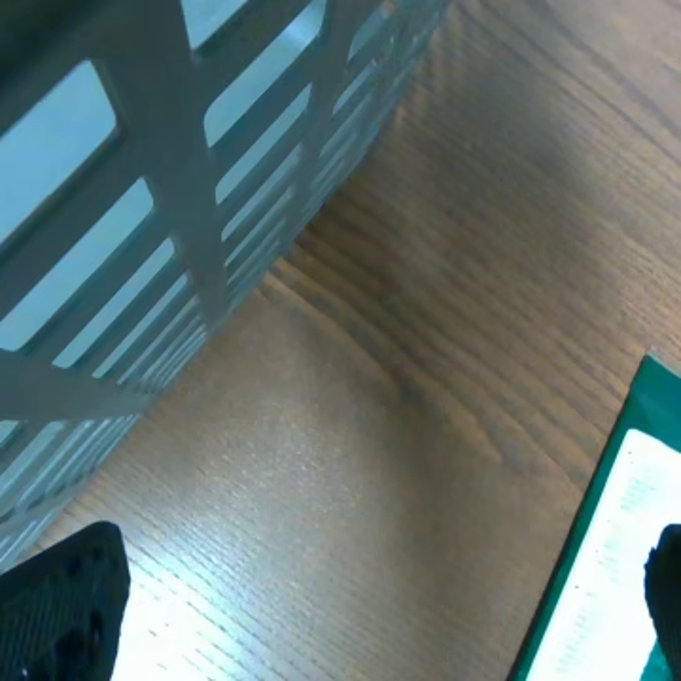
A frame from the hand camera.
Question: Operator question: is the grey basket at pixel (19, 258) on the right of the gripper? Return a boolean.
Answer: False

